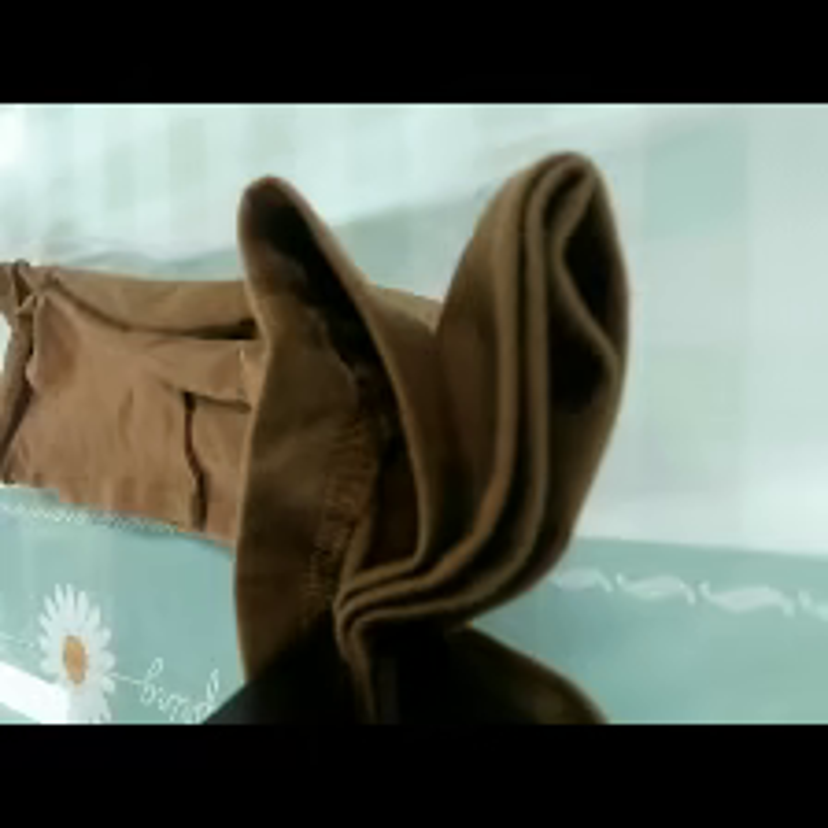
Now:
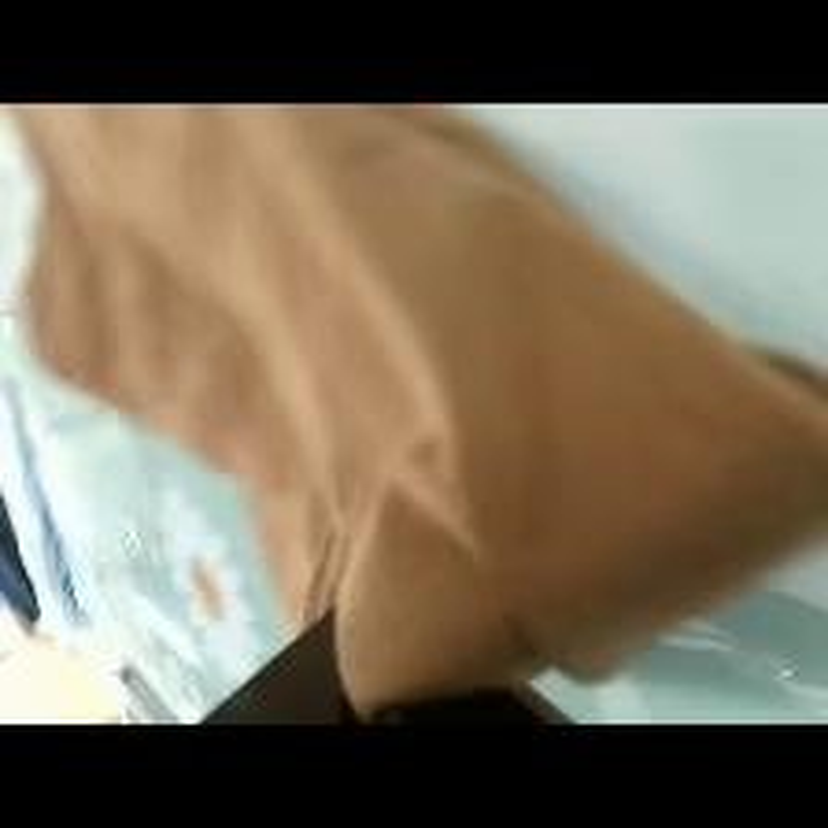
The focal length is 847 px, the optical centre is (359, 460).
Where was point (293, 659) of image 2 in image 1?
on the gripper
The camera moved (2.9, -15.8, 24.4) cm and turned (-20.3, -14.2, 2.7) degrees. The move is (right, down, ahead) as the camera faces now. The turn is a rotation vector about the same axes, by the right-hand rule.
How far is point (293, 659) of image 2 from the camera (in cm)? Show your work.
Same point in image 1: it moves with the camera, so can't triangulate
Estimated depth: about 15.8 cm
